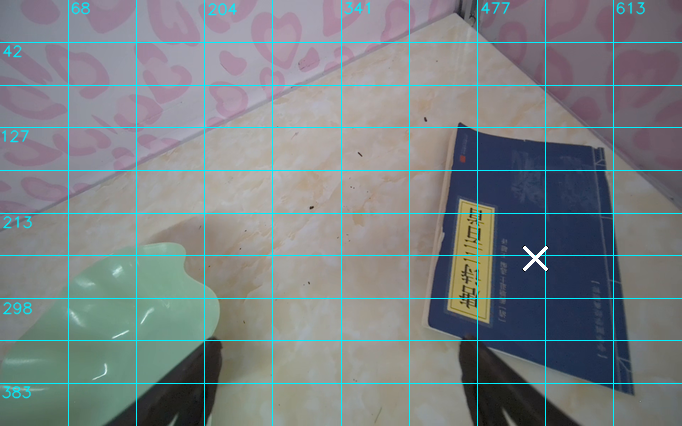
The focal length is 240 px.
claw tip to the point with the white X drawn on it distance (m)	0.182
